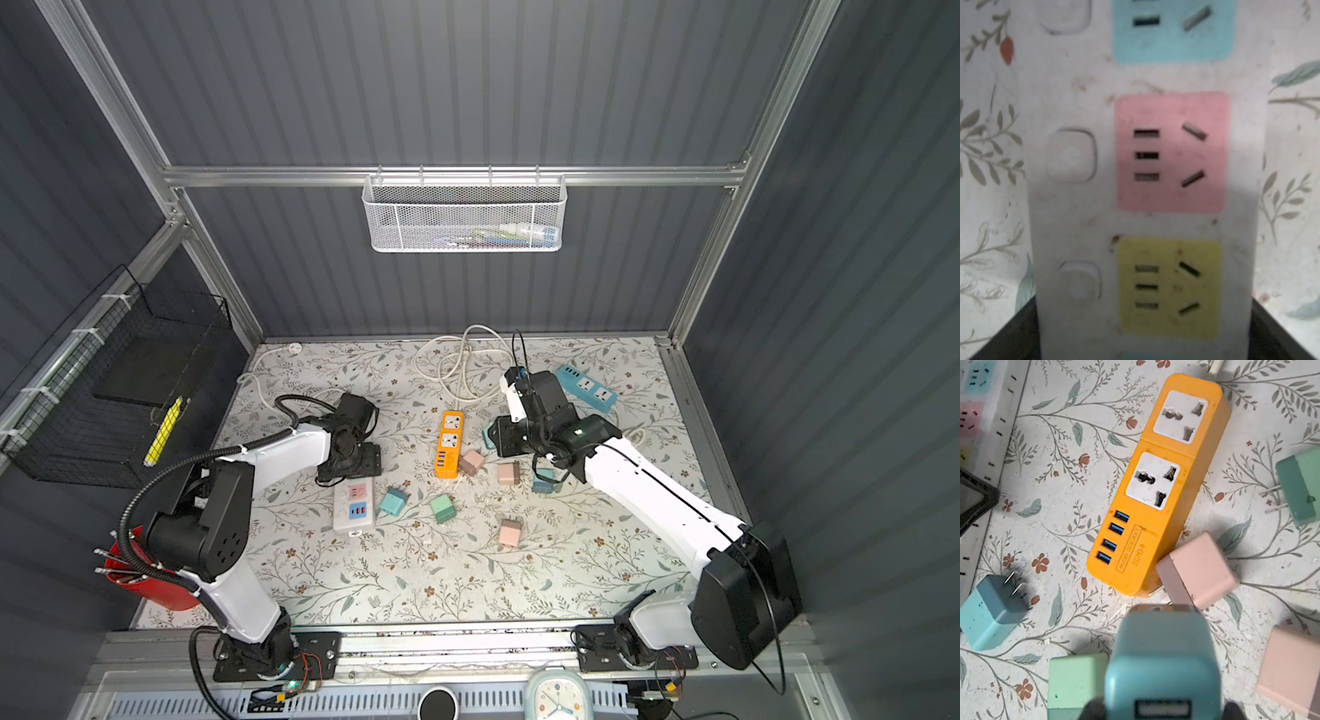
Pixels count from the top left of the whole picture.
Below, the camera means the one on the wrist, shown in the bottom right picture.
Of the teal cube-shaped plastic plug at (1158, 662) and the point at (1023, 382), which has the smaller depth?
the teal cube-shaped plastic plug at (1158, 662)

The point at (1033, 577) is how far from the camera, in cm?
34.9cm

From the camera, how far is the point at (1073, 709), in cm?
28.3cm

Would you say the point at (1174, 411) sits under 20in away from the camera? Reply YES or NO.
YES

